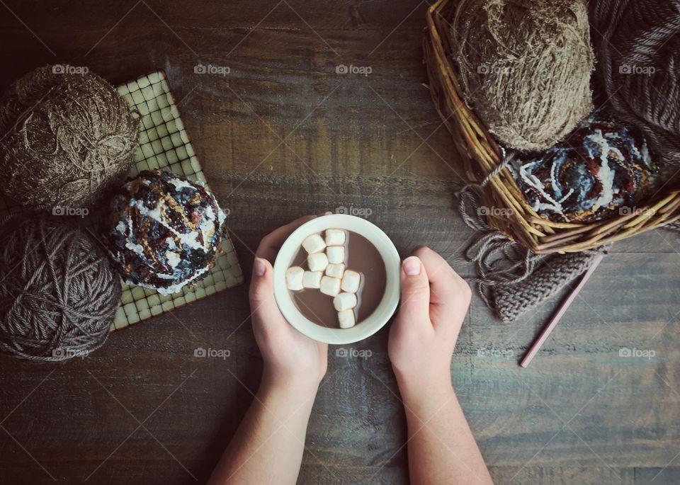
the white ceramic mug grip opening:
10.4 centimeters
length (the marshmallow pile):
8.4 centimeters
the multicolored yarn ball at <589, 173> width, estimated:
10.9 centimeters
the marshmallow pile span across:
4.9 centimeters
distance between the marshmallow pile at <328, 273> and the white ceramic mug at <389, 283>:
5.3 centimeters
